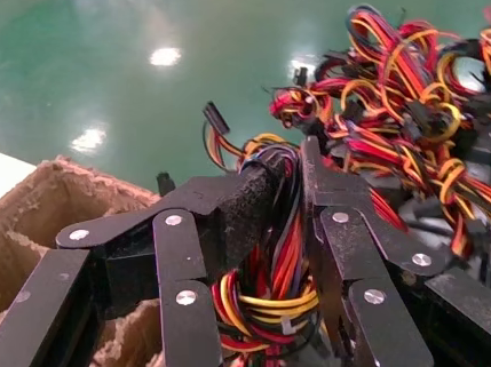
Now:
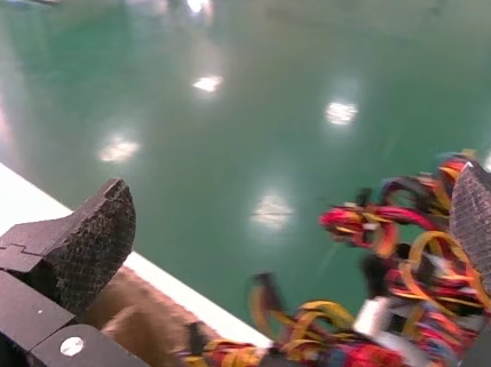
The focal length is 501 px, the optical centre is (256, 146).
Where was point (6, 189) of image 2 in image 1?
out of view
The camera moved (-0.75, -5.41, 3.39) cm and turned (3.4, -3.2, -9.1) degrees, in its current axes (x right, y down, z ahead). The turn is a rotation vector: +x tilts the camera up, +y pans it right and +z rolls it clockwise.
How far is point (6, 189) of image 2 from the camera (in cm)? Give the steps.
Same point in image 1: out of view, so can't triangulate
Depth ≈ 99.7 cm
